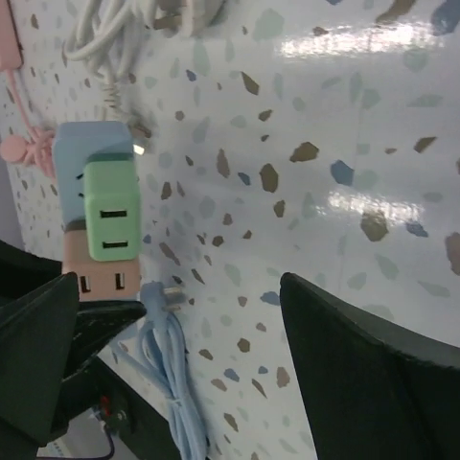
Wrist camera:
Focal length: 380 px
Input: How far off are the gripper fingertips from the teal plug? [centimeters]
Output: 6.2
